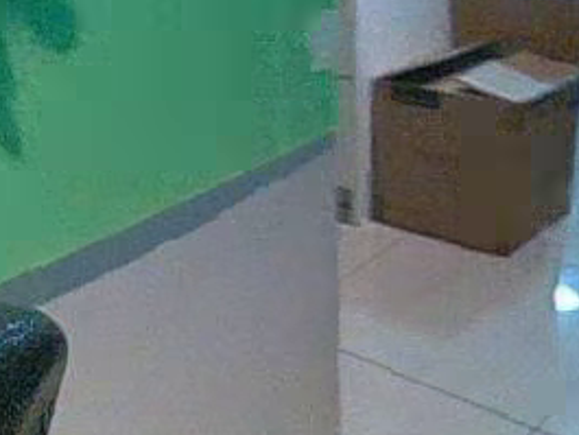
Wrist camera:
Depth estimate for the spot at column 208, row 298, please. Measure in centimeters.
Maybe 63.5 centimetres.

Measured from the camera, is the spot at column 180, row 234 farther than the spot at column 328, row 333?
no

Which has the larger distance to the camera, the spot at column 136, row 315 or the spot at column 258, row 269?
The farther one is the spot at column 258, row 269.

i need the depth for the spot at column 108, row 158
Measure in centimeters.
52.5 centimetres from the camera.

